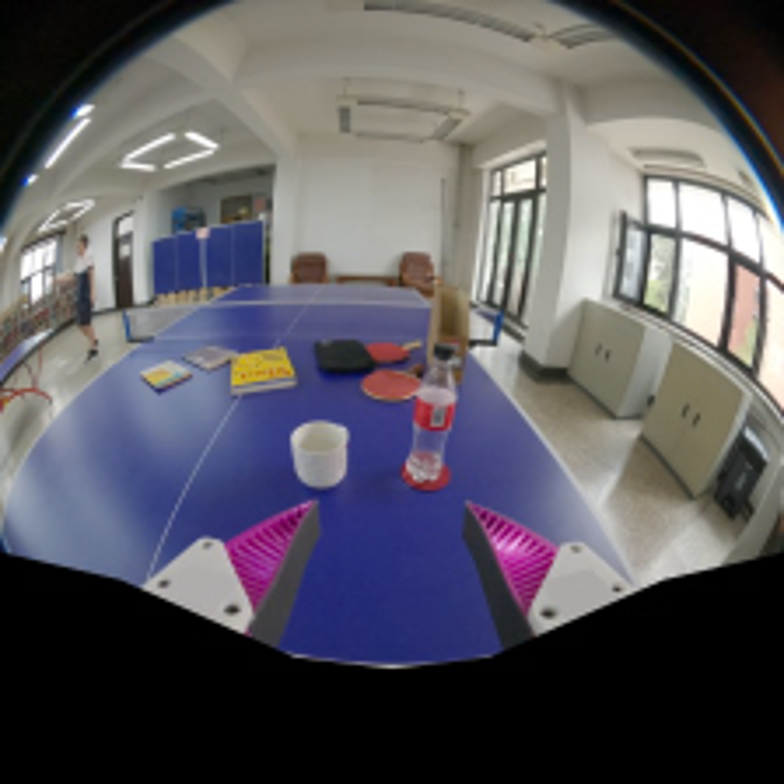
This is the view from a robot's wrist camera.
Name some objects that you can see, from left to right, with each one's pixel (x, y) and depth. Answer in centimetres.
- small booklet: [162, 376], 79.4 cm
- small booklet: [208, 358], 93.9 cm
- blue folding screen: [232, 253], 524.7 cm
- small booklet: [267, 369], 86.8 cm
- brown armchair: [313, 267], 549.5 cm
- white cup: [320, 449], 54.2 cm
- red table tennis paddle: [379, 351], 106.8 cm
- red table tennis paddle: [390, 386], 84.2 cm
- brown armchair: [418, 271], 591.2 cm
- clear plastic bottle: [435, 400], 45.4 cm
- beige metal cabinet: [617, 358], 224.6 cm

